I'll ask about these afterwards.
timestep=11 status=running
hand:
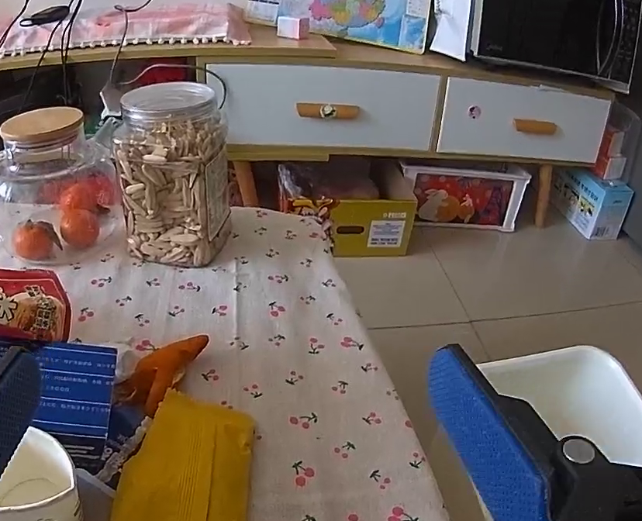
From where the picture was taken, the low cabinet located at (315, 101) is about 35 inches away.
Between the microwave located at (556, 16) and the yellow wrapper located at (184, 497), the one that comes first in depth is the yellow wrapper.
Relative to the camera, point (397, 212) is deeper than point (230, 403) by 26 inches.
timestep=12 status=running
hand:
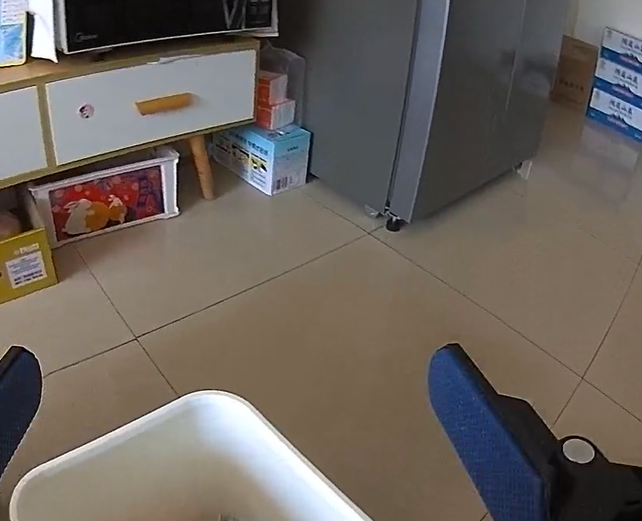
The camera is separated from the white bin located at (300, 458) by 14 inches.
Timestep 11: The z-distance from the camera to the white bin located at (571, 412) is 19 inches.
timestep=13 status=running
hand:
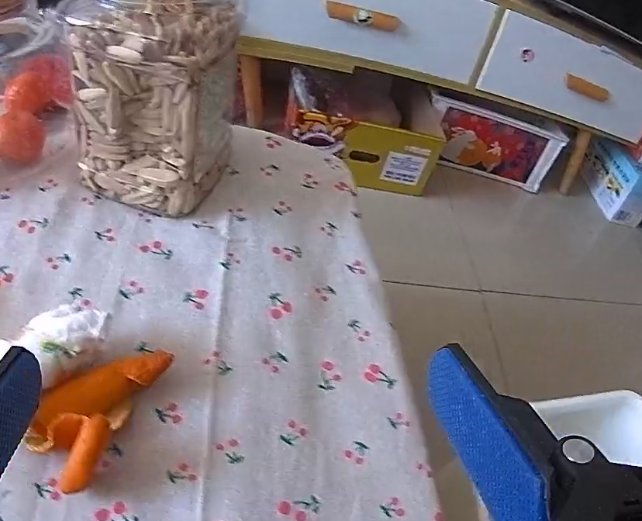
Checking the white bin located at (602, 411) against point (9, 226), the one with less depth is point (9, 226).
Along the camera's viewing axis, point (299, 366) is 10 inches out.
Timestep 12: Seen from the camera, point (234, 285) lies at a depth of 36 inches.
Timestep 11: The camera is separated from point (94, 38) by 31 inches.
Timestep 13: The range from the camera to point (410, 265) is 31 inches.
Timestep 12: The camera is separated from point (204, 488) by 18 inches.
